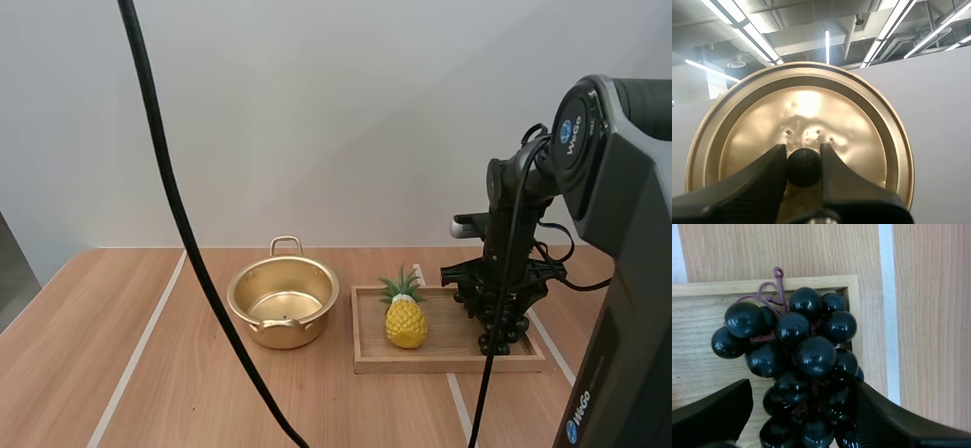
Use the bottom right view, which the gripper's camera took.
Edge to edge, the grapes seen at <798, 350> spans 0.8 inches.
Between the tray seen at <700, 313> and the grapes seen at <798, 350>, the greater distance from the camera belongs to the tray.
The vector from the tray seen at <700, 313> to the grapes seen at <798, 350> has a length of 3.5 inches.
